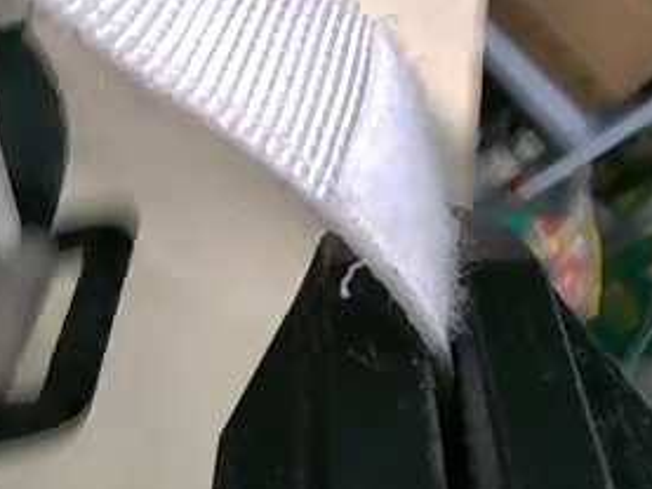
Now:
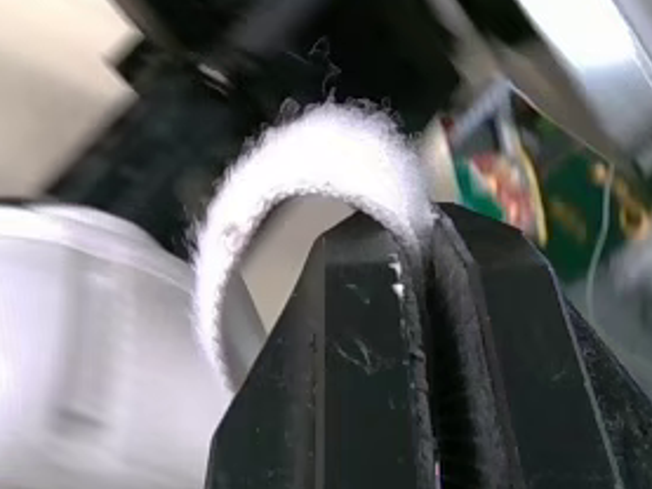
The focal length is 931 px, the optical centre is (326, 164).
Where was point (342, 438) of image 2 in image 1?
on the gripper
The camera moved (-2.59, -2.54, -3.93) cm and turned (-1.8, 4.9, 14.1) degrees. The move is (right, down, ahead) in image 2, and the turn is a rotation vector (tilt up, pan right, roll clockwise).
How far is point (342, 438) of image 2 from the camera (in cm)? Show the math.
Match in image 1: it moves with the camera, so can't triangulate
Estimated depth ≈ 6.1 cm
